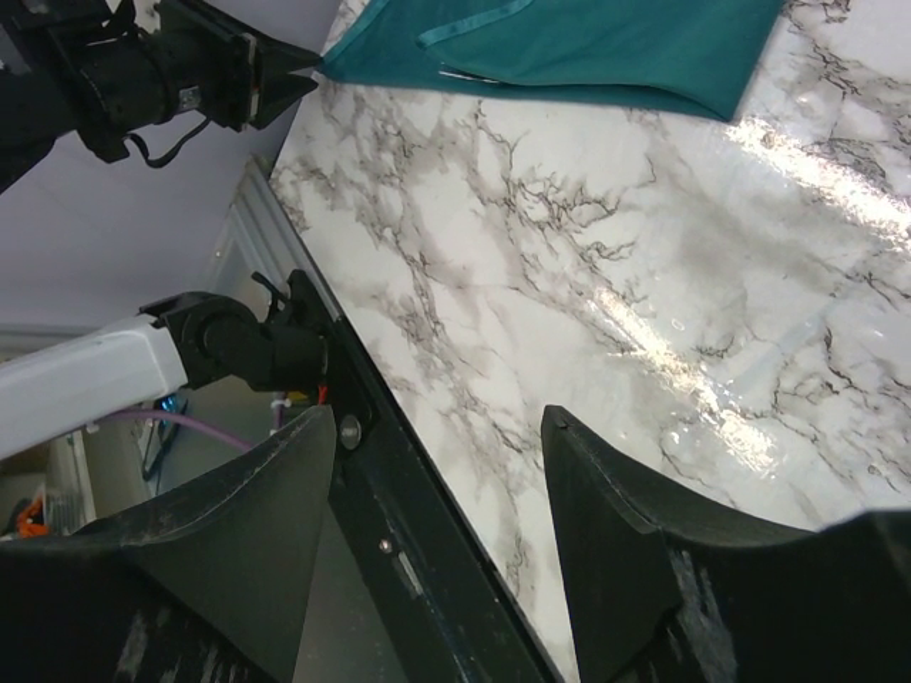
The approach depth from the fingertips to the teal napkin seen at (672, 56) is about 22.2 cm.
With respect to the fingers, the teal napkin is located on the right.
